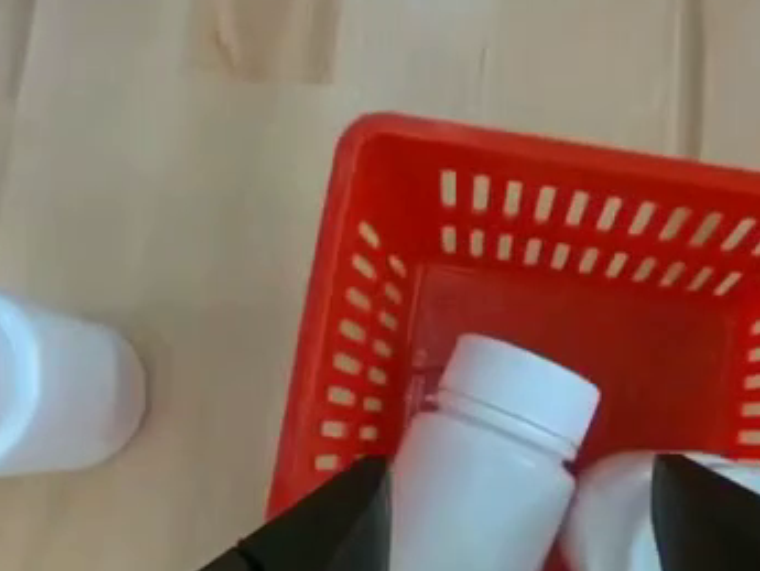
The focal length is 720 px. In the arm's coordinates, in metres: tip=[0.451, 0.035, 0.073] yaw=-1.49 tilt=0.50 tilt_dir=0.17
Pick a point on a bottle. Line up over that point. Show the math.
Bottle: at (481, 481)
Spot straight below the gripper: (529, 484)
Offset right in the image ≈ -0.010 m
Offset up in the image ≈ 0.001 m
Image right, in the arm's axes = (cos(yaw), sin(yaw)) = (cos(-1.49), sin(-1.49)) = (0.081, -0.997)
Image up, in the arm's axes = (-sin(yaw), cos(yaw)) = (0.997, 0.081)
Move = offset right × image right + offset up × image up = -0.010 × (0.081, -0.997) + 0.001 × (0.997, 0.081) = (0.000, 0.010) m
Target = tip + move = (0.451, 0.035) + (0.000, 0.010) = (0.451, 0.045) m
Length of the move = √(0.000² + 0.010²) = 0.010 m
Lined up already (within 0.02 m)? 0.010 < 0.02, so yes
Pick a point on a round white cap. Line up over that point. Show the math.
Round white cap: at (509, 378)
Spot straight below the gripper: (529, 484)
Offset right in the image ≈ -0.004 m
Offset up in the image ≈ 0.022 m
Image right, in the arm's axes = (cos(yaw), sin(yaw)) = (cos(-1.49), sin(-1.49)) = (0.081, -0.997)
Image up, in the arm's axes = (-sin(yaw), cos(yaw)) = (0.997, 0.081)
Move = offset right × image right + offset up × image up = -0.004 × (0.081, -0.997) + 0.022 × (0.997, 0.081) = (0.022, 0.006) m
Target = tip + move = (0.451, 0.035) + (0.022, 0.006) = (0.473, 0.041) m
Length of the move = √(0.022² + 0.006²) = 0.023 m
Lined up already (within 0.02 m)? 0.023 ≥ 0.02, so no
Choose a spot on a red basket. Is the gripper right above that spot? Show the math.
Red basket: at (697, 278)
Spot straight below the gripper: (529, 484)
Offset right in the image ≈ 0.043 m
Offset up in the image ≈ 0.051 m
Image right, in the arm's axes = (cos(yaw), sin(yaw)) = (cos(-1.49), sin(-1.49)) = (0.081, -0.997)
Image up, in the arm's axes = (-sin(yaw), cos(yaw)) = (0.997, 0.081)
Move = offset right × image right + offset up × image up = 0.043 × (0.081, -0.997) + 0.051 × (0.997, 0.081) = (0.054, -0.039) m
Target = tip + move = (0.451, 0.035) + (0.054, -0.039) = (0.505, -0.004) m
Length of the move = √(0.054² + (-0.039)²) = 0.067 m
Lined up (within 0.02 m)? 0.067 ≥ 0.02, so no
